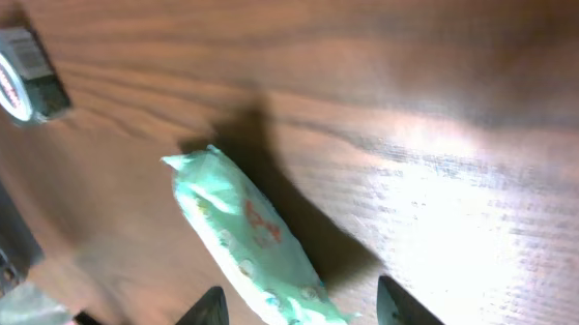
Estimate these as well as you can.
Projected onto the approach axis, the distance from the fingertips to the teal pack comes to 2.2 inches.
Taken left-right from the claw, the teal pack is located 0.7 inches to the left.
